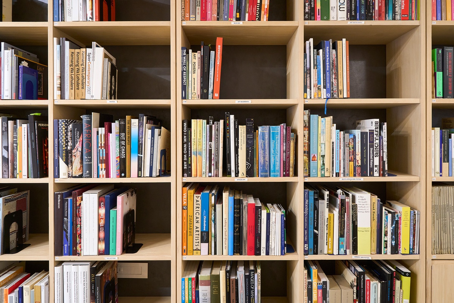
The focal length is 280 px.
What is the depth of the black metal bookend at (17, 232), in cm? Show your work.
Opposite edges: (16, 210), (16, 252)
Actual size: about 24.6 cm
Size in pixels = 252 - 210 = 42 px
Depth = focal length * actual size / size in pixels = 280 * 24.6 / 42 = 164.0 cm
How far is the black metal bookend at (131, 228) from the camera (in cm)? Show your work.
Opposite edges: (133, 209), (133, 253)
Actual size: about 25.9 cm
Size in pixels = 253 - 209 = 44 px
Depth = focal length * actual size / size in pixels = 280 * 25.9 / 44 = 164.8 cm
